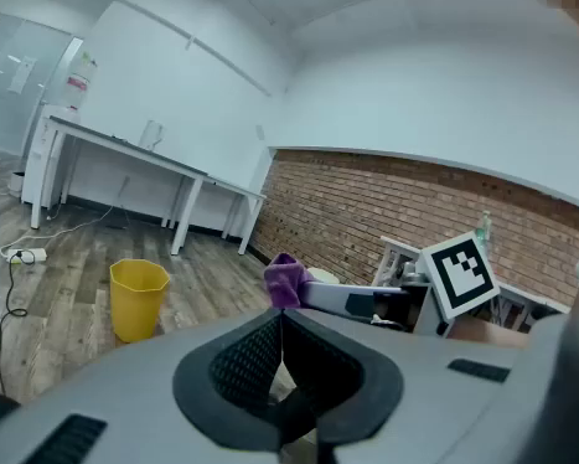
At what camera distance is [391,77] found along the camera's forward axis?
138.9cm

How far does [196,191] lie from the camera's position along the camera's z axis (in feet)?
4.531

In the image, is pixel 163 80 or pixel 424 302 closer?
pixel 424 302

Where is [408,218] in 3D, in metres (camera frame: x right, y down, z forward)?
(0.907, -0.089, 1.298)

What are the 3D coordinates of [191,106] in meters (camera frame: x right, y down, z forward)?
(-1.057, -1.365, 1.617)

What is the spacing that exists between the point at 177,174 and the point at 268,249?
4.498 ft

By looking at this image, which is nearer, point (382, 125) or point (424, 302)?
point (424, 302)

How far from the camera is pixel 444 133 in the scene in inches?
42.95

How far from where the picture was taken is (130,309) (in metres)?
0.515

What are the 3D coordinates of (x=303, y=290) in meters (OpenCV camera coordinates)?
(0.014, 0.060, 0.187)

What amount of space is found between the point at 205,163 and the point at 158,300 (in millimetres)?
1816

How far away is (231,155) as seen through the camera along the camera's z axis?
2.153 meters

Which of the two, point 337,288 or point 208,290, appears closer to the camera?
point 337,288

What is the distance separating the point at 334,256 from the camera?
5.469 feet

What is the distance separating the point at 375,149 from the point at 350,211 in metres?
0.585

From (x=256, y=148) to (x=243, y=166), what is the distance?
317mm

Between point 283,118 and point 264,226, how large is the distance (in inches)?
60.15

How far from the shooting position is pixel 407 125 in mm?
1286

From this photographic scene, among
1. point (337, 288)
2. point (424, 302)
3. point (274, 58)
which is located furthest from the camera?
point (274, 58)

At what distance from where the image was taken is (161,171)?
66.89 inches

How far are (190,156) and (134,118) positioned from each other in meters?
0.718

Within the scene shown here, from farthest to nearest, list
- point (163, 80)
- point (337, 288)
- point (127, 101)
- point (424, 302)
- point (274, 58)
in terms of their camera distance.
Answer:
point (274, 58)
point (163, 80)
point (127, 101)
point (337, 288)
point (424, 302)

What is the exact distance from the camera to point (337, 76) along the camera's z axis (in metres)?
1.817
